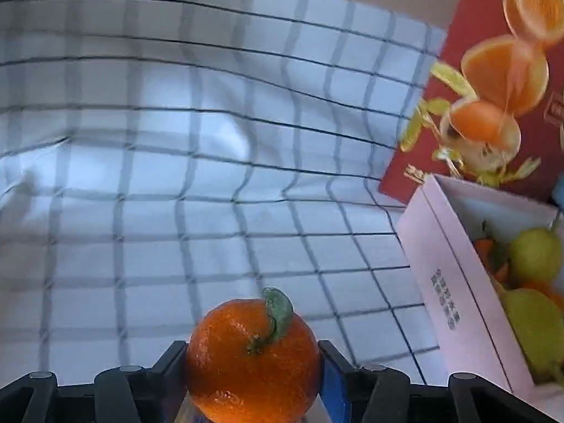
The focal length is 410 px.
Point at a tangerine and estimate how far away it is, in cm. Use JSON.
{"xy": [252, 370], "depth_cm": 12.1}
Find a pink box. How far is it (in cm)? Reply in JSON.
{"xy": [440, 224], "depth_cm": 29.5}
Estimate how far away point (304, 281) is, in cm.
29.2
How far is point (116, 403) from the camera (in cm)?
8.2
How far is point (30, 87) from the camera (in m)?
0.261
